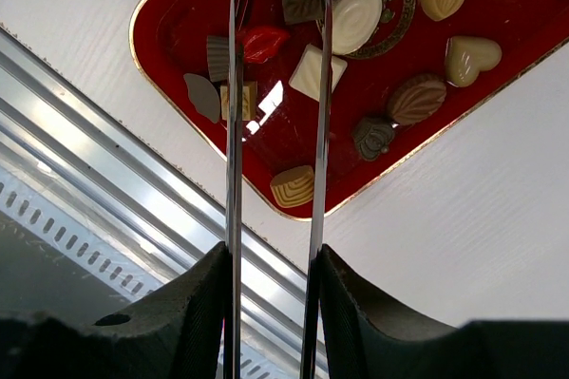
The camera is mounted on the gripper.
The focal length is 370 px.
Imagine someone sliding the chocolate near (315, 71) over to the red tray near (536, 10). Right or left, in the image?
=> right
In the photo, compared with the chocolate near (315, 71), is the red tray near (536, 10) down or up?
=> up
